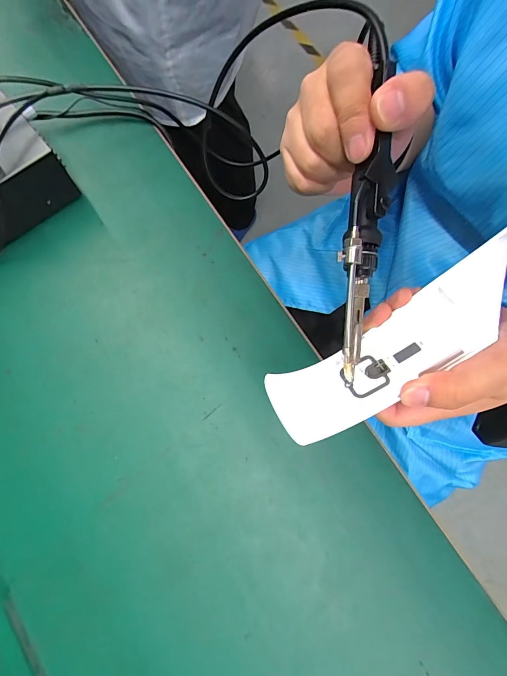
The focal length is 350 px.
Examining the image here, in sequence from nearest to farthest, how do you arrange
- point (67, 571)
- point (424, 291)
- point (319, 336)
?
1. point (424, 291)
2. point (67, 571)
3. point (319, 336)

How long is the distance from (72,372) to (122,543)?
0.16 meters

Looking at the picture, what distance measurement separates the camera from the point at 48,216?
37.6 centimetres

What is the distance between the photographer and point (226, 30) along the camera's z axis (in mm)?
555

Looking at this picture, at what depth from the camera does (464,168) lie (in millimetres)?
290

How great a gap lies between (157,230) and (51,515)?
11.65 inches

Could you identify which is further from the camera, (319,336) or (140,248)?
(319,336)

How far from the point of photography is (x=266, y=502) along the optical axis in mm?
327

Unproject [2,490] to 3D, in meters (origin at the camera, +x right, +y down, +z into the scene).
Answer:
(-0.225, 0.137, 0.315)

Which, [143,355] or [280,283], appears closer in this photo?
[143,355]

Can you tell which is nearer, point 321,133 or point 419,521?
point 321,133

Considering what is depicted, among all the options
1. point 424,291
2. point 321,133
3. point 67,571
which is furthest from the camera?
point 67,571

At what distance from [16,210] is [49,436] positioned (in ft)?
0.73

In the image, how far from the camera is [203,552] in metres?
0.31

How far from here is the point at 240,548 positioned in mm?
316

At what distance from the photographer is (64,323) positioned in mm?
353

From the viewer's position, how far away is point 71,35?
439mm

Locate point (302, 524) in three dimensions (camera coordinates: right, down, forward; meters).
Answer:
(0.045, 0.173, 0.326)

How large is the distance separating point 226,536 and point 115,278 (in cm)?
27.3

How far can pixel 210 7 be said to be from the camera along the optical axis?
1.643 ft

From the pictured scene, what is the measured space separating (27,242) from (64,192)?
6.6 cm

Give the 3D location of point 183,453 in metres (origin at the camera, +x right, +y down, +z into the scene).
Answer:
(-0.066, 0.108, 0.331)

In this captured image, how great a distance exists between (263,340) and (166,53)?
48.9 cm
